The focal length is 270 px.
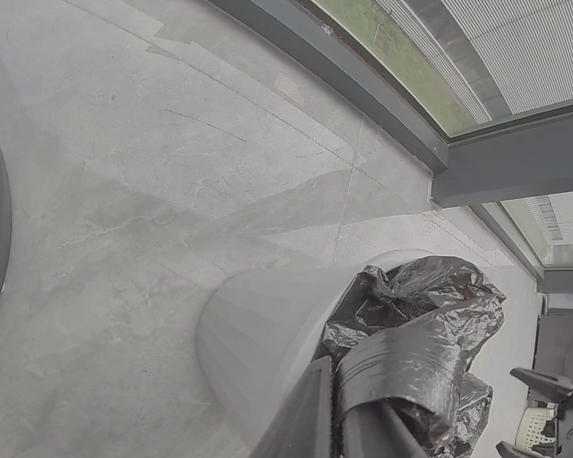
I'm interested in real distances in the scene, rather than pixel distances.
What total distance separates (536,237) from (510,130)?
34.28 inches

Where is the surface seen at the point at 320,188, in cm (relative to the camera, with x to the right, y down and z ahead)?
(5.0, -6.1, 40.9)

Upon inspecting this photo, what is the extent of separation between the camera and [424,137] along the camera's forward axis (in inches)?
19.33

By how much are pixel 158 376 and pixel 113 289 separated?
11.1 centimetres

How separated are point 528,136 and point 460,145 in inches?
5.88

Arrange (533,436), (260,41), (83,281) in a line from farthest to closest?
(533,436) > (260,41) > (83,281)

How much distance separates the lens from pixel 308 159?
39.9 cm

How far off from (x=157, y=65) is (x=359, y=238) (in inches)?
15.15

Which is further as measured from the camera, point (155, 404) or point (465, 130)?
point (465, 130)

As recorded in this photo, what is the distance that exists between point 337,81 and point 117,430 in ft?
1.881

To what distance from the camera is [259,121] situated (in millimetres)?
359

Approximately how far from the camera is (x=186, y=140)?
31.3cm

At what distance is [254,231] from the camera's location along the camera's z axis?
14.03 inches

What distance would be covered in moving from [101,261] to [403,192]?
1.650 feet

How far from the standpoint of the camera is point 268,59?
363 mm

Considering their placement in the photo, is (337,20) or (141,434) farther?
(337,20)

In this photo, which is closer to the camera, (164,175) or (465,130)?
(164,175)

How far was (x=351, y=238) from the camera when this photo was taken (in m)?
0.439

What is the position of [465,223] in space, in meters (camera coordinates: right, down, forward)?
(0.485, -0.012, 0.652)

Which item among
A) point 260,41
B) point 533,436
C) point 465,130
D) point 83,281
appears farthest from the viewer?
point 533,436

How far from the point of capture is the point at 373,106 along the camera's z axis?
1.448ft

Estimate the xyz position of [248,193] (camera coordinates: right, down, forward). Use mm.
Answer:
(-49, -45, 352)

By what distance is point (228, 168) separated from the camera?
1.112ft
